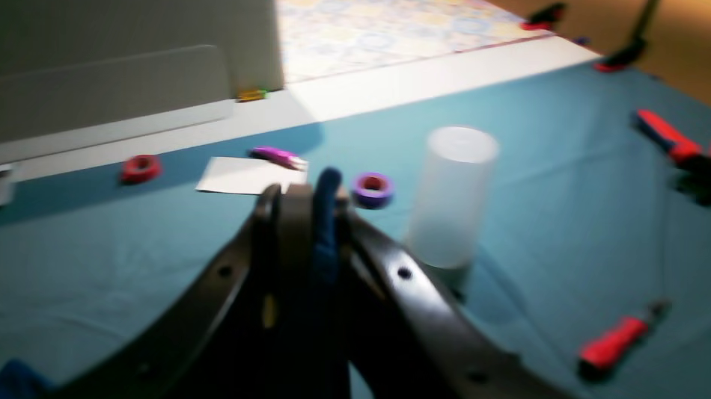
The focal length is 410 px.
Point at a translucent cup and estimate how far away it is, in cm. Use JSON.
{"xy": [451, 196], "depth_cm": 39.0}
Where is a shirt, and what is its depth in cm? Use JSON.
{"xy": [323, 252], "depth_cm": 9.5}
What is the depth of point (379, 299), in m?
0.080
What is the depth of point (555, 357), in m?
0.363
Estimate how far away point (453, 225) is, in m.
0.408
